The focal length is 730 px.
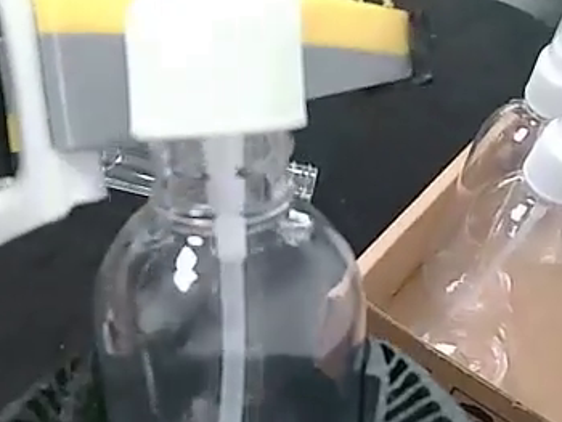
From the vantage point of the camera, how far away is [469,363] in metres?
0.296

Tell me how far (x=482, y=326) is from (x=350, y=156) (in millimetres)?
108

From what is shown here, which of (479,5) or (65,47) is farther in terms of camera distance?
(479,5)

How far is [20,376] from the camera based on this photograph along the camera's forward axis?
0.889 ft

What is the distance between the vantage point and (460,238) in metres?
0.300

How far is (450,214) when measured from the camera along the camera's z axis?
0.305 metres

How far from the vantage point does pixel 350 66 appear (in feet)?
0.414

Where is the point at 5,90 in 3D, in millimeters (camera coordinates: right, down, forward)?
(-41, -18, 108)

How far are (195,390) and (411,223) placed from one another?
0.605 ft

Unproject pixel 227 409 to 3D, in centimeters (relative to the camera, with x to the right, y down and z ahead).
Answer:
(-0.8, 3.0, 10.8)

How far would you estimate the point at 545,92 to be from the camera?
0.259m

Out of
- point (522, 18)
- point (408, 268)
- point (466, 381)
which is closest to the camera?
point (466, 381)

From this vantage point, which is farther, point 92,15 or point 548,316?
point 548,316

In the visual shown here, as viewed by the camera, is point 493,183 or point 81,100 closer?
point 81,100

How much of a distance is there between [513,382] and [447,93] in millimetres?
176

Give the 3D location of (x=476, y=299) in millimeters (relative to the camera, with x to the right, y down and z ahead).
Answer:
(83, 38, 316)

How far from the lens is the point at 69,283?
301mm

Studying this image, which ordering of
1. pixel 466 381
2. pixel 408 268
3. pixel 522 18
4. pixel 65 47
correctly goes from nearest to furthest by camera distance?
pixel 65 47
pixel 466 381
pixel 408 268
pixel 522 18

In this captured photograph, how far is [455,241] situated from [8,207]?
0.232m

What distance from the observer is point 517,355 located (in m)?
0.302

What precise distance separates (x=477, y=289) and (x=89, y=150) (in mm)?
243

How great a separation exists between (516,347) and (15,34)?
0.255m

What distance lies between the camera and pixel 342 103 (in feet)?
1.299
